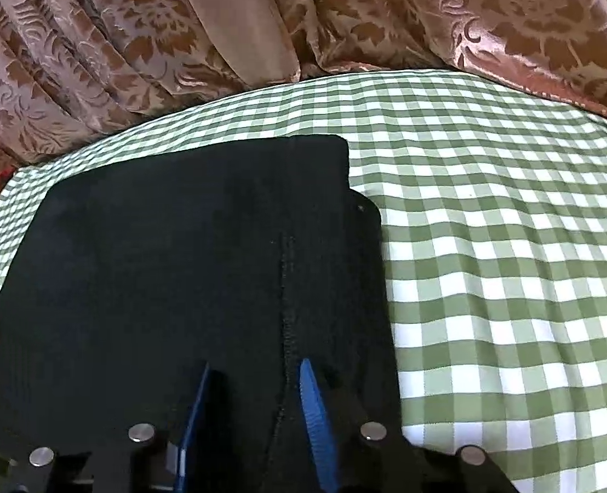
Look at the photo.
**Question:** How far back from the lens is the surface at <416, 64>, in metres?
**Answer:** Depth: 0.413 metres.

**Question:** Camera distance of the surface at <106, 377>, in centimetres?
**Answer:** The surface at <106, 377> sits about 12.3 centimetres away.

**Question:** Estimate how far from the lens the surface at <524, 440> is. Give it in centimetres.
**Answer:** About 11.2 centimetres from the camera.

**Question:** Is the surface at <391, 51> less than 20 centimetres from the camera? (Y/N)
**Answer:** N.

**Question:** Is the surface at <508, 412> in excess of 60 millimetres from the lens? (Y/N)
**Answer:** Y.

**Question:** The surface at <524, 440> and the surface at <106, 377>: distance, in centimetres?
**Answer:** Best guess: 19.8 centimetres.

